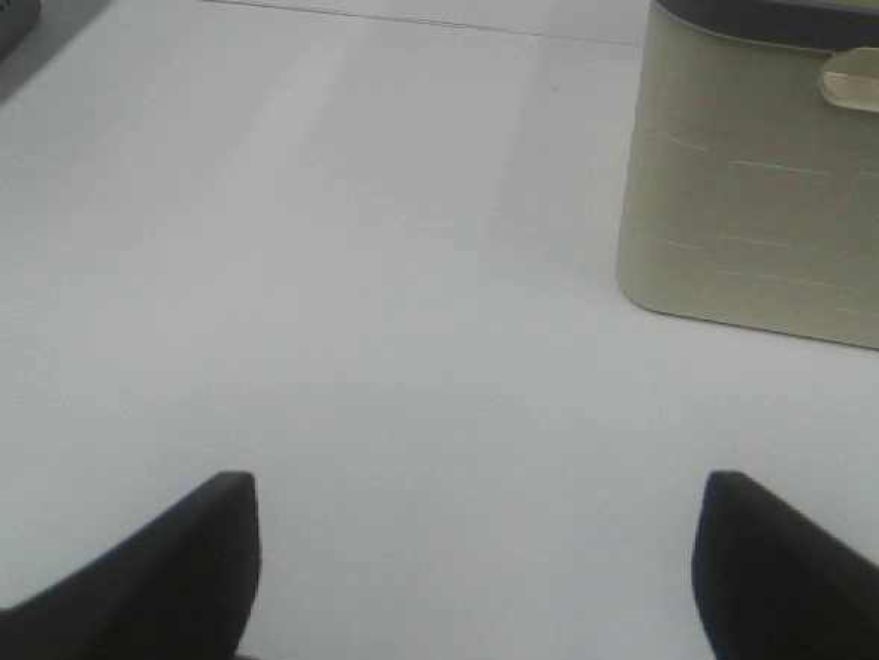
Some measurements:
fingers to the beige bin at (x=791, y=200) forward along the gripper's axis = 0.265 meters
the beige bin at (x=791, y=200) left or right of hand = right
